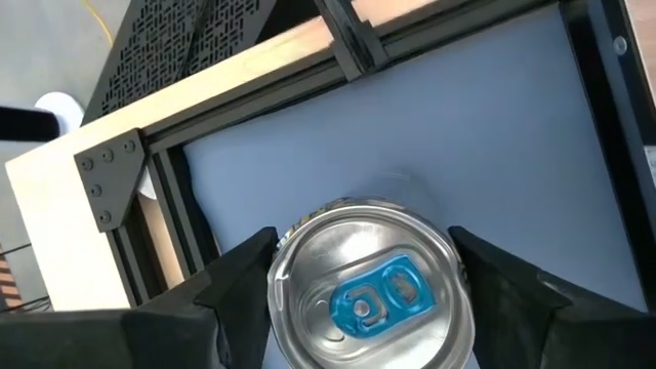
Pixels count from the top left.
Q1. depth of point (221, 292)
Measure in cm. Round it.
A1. 6

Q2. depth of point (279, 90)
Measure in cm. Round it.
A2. 20

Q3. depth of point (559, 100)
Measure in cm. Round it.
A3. 18

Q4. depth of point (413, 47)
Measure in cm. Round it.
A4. 18

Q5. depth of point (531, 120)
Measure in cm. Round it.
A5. 18

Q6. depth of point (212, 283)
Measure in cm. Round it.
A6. 7

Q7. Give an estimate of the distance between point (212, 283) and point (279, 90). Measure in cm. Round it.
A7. 16

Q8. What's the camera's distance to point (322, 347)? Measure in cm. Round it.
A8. 8

